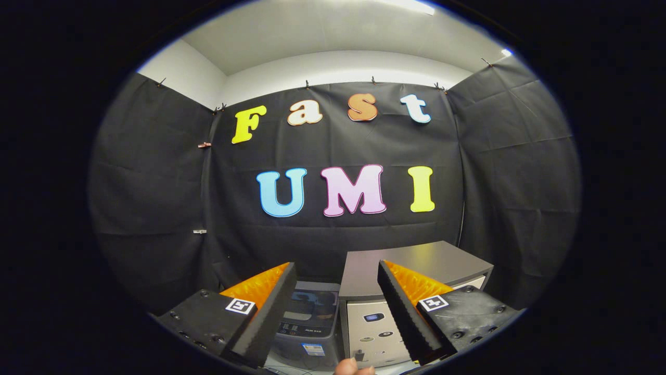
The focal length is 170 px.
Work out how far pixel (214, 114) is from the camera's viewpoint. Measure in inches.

Looks like 19.5 in.

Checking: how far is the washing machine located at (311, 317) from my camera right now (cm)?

Roughly 21.0 cm from the viewpoint.

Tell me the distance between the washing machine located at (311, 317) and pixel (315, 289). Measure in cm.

7.4 cm or so.

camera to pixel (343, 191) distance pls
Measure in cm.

Pixel (343, 191) sits about 42.8 cm away.

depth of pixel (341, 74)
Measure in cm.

The depth is 47.1 cm.

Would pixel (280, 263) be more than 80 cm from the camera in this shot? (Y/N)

N

